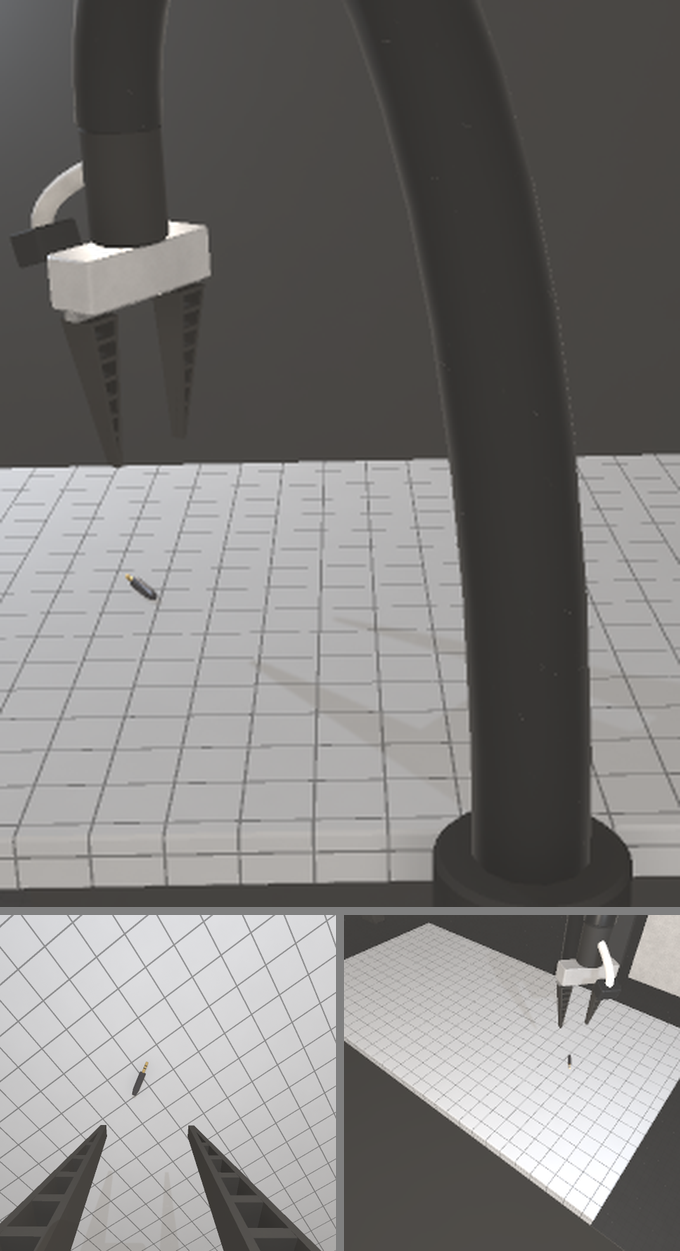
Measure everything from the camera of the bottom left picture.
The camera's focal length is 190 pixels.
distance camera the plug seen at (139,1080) Approximately 223 millimeters.
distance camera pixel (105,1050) Approximately 215 millimeters.
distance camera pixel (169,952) Approximately 202 millimeters.
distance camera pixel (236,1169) Approximately 93 millimeters.
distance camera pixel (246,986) Approximately 225 millimeters.
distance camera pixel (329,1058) Approximately 268 millimeters.
